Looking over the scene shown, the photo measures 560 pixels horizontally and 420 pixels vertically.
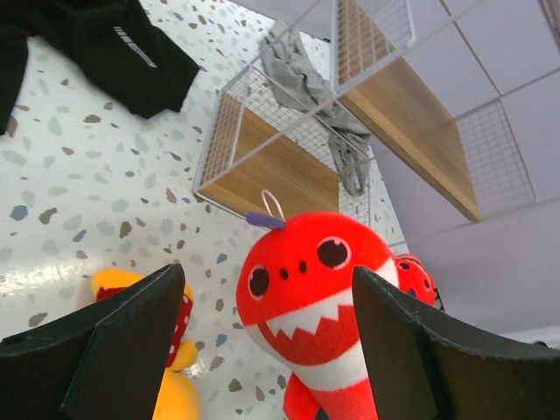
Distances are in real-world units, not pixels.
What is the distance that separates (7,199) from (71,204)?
5.2 cm

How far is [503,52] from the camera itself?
731 millimetres

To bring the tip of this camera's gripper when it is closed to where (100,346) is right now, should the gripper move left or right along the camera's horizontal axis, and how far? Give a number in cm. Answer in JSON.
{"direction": "left", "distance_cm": 3.4}

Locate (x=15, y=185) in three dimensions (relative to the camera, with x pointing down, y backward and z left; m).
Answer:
(-0.026, -0.317, 0.254)

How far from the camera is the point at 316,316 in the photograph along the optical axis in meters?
0.21

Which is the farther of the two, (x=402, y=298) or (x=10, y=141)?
(x=10, y=141)

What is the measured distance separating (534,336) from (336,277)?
30.78 inches

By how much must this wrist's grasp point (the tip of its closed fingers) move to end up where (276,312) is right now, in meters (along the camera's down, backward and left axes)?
(0.041, -0.076, -0.002)

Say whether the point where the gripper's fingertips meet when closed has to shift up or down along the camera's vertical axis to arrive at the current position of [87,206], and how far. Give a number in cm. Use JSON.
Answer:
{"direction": "up", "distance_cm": 3.1}

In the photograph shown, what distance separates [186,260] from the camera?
0.42m

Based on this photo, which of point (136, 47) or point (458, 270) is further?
point (458, 270)

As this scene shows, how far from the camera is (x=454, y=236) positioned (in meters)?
0.84

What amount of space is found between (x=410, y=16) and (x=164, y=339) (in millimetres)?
291

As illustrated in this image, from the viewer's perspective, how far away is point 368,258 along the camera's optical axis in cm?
23.1

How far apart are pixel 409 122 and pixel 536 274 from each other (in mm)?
586

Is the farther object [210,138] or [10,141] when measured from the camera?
[210,138]

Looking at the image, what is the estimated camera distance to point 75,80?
38.9 centimetres

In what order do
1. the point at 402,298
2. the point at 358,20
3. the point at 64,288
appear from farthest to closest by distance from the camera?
the point at 358,20 → the point at 64,288 → the point at 402,298

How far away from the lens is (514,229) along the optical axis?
756mm

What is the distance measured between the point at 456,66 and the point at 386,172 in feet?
0.99

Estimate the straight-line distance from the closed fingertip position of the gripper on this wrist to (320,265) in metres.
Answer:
0.08

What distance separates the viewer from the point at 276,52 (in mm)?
680

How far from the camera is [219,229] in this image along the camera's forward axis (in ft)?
1.53

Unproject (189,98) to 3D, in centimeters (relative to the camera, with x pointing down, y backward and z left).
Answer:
(-16.9, -50.3, 14.2)

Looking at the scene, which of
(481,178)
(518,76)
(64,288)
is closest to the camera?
(64,288)

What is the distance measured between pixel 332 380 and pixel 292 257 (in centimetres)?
8.2

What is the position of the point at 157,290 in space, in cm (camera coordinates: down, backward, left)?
(2.6, -11.3, 4.2)
